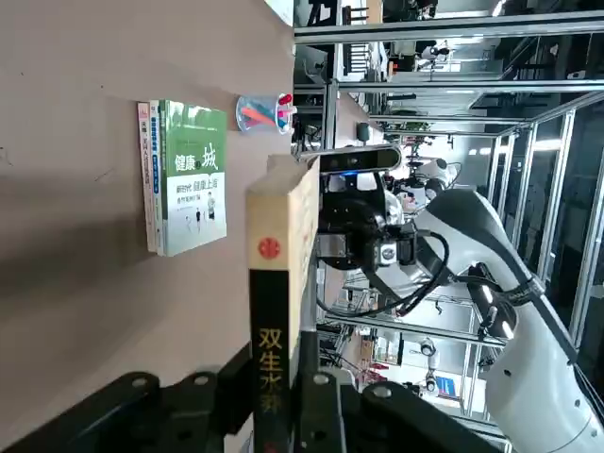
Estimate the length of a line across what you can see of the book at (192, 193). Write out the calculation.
Actual span ~ 23.6 cm
Edge pixels: (192, 105), (192, 247)
Span in the image = 247 - 105 = 142 px
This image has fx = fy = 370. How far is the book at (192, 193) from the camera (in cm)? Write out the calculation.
Depth = focal length * actual span / span in the image = 370 * 23.6 / 142 = 61.5 cm
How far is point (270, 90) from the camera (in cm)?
99.2
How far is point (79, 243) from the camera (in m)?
0.46
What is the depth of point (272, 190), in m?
0.10
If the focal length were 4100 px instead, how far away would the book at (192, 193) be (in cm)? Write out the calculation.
Depth = focal length * actual span / span in the image = 4100 * 23.6 / 142 = 681.4 cm
